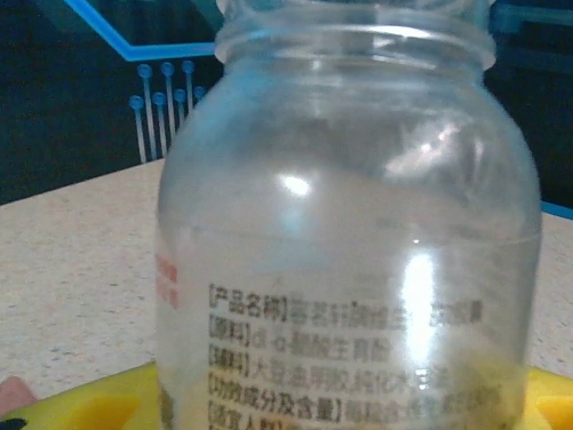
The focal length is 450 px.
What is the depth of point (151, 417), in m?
0.064
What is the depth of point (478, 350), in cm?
5.2
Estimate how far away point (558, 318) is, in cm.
37.8
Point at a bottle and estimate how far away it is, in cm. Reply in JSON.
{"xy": [348, 228], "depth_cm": 4.7}
